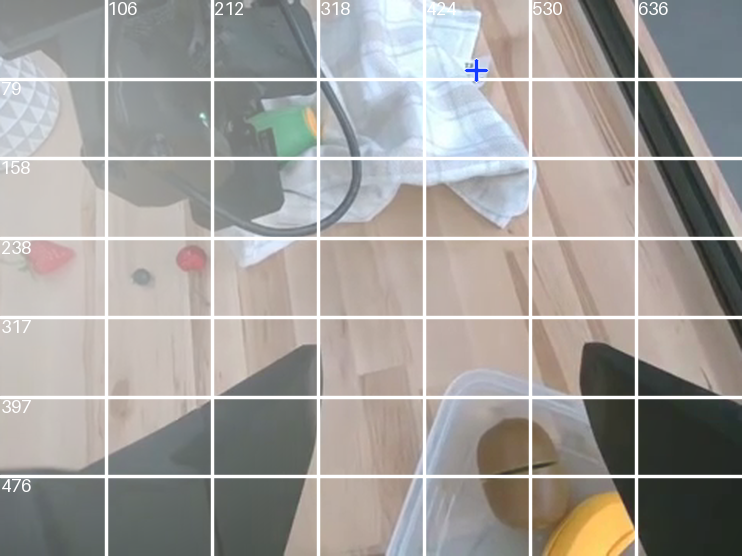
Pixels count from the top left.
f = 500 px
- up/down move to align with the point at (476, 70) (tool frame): Up by 7.4 centimeters
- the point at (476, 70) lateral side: Right
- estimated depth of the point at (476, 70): 46.2 centimeters
